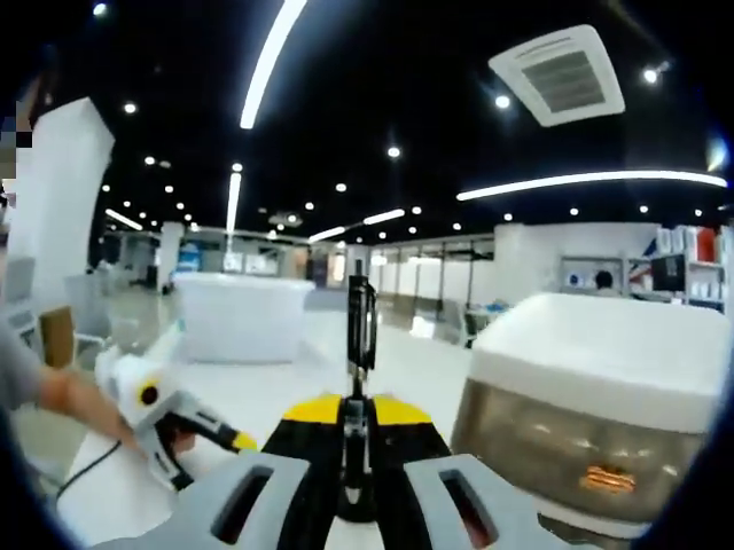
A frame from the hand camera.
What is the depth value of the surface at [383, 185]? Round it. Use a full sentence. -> The scene depth at the surface at [383, 185] is 3.9 m.
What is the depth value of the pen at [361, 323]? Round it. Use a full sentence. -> The scene depth at the pen at [361, 323] is 0.1 m.
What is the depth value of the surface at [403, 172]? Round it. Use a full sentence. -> The scene depth at the surface at [403, 172] is 3.4 m.
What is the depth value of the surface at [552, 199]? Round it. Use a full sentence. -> The scene depth at the surface at [552, 199] is 3.3 m.
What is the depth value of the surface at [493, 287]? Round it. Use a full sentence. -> The scene depth at the surface at [493, 287] is 4.8 m.
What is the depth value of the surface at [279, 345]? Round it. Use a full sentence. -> The scene depth at the surface at [279, 345] is 0.7 m.
